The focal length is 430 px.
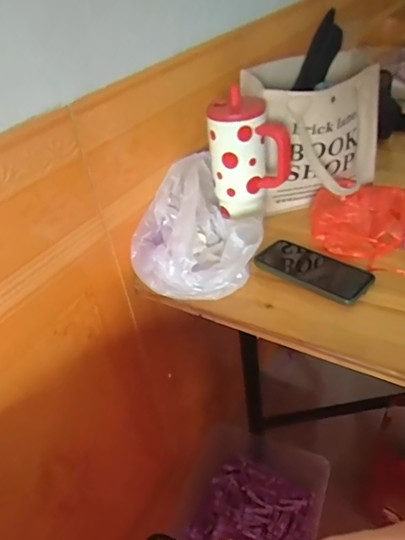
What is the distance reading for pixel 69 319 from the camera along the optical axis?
0.608 meters

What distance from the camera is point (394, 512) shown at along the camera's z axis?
3.039ft

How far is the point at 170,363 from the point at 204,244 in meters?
0.337

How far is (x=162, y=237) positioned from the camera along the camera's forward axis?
26.70 inches

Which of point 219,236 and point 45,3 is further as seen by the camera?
point 45,3

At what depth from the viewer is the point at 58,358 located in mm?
609

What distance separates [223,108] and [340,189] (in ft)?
0.715

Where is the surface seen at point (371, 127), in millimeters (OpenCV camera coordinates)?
(293, -246, 745)

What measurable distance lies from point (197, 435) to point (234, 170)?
72.1 cm

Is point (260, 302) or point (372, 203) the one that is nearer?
point (260, 302)

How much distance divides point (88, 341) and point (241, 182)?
0.335m

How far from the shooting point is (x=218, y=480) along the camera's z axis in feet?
3.690

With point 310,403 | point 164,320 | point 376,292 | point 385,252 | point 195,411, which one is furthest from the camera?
point 310,403

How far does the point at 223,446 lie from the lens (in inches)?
44.06

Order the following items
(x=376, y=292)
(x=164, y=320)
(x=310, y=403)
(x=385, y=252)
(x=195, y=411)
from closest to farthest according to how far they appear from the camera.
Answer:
(x=376, y=292), (x=385, y=252), (x=164, y=320), (x=195, y=411), (x=310, y=403)

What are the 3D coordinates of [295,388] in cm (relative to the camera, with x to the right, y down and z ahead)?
(27.6, 35.4, 128.5)

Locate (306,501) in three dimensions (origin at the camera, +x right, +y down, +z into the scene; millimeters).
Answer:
(258, 574, 1066)

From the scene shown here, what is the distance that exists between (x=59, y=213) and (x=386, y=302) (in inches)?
17.46

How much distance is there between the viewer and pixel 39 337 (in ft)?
1.867

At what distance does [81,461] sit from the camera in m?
0.699

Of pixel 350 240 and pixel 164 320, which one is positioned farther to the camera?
pixel 164 320

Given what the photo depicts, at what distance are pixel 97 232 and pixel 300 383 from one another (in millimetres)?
872

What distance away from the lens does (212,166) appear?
68.7 cm
